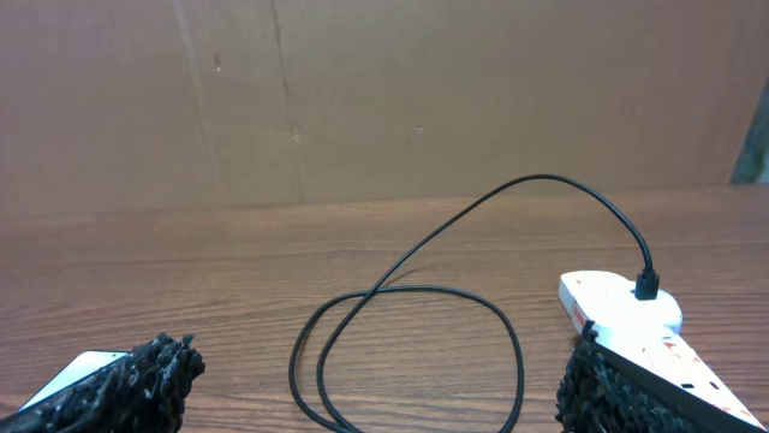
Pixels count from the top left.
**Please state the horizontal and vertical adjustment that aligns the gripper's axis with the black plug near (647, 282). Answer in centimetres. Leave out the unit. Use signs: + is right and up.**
[19.2, -9.0]

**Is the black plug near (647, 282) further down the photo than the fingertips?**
no

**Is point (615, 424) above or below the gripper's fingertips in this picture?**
below

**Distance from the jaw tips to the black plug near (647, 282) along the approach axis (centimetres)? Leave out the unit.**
16.5

